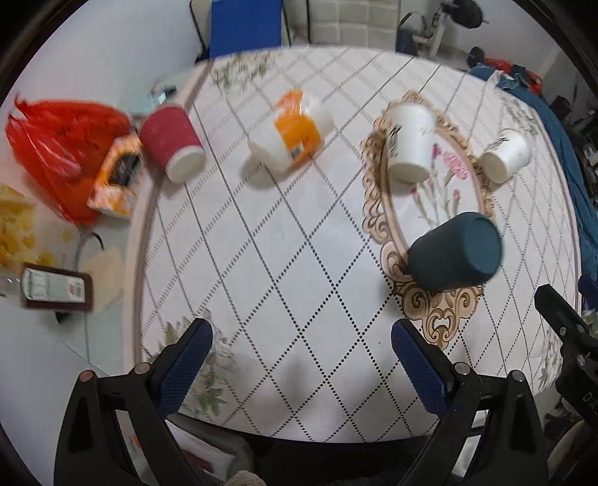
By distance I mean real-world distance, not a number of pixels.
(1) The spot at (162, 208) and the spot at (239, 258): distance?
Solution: 0.160 m
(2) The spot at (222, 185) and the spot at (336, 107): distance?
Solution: 0.212 m
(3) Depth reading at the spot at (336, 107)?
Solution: 0.304 m
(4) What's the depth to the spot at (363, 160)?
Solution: 0.283 m
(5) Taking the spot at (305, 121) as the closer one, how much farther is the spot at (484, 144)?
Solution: 0.042 m
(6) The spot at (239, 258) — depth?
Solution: 0.275 m
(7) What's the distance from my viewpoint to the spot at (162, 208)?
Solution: 0.302 m
